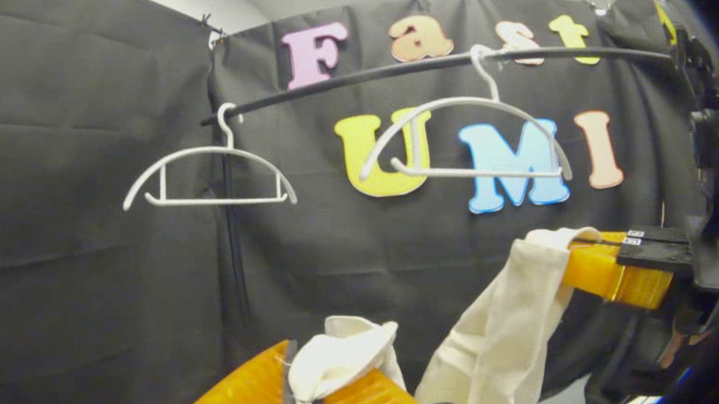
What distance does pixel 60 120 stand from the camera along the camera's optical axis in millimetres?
495

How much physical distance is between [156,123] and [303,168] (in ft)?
1.858

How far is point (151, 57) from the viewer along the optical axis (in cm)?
82.6

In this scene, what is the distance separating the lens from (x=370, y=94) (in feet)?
3.297

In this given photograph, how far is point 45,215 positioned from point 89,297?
29.2cm

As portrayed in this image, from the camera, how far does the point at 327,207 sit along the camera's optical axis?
99.7cm

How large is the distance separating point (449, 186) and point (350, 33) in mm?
796

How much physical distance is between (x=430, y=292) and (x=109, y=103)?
1.256 metres

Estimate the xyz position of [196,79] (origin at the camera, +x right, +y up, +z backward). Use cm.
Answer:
(-67.8, 60.8, -105.9)

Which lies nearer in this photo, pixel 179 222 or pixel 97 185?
pixel 97 185

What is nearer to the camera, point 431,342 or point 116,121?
point 116,121

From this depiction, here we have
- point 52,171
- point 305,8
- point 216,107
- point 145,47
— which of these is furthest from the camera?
point 305,8

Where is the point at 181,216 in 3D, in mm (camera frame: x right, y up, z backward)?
(-599, -60, -896)

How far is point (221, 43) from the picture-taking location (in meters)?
1.175

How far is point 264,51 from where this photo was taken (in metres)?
1.141

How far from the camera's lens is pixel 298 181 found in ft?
3.355

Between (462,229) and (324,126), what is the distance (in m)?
0.612

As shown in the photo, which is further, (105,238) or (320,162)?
(320,162)

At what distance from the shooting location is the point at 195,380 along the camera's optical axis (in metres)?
0.781

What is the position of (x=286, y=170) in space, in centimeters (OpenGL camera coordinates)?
(-25.5, 12.5, -103.6)

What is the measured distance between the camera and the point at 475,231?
904 mm

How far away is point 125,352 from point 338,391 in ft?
3.144

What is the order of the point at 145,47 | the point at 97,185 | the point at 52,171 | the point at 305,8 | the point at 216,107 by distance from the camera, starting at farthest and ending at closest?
the point at 305,8 → the point at 216,107 → the point at 145,47 → the point at 97,185 → the point at 52,171
